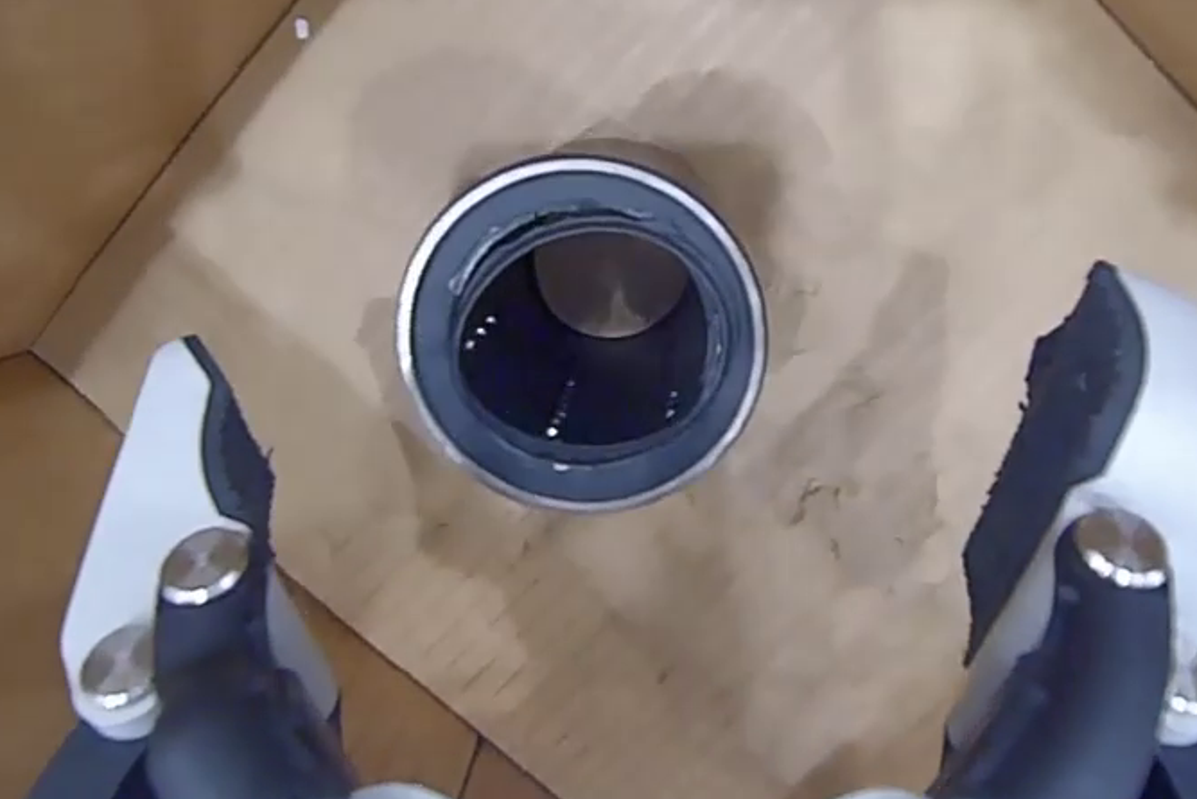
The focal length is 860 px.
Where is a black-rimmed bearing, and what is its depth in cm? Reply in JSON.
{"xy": [575, 316], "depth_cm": 18.2}
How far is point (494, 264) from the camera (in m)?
0.119
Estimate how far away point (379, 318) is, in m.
0.186
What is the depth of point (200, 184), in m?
0.181
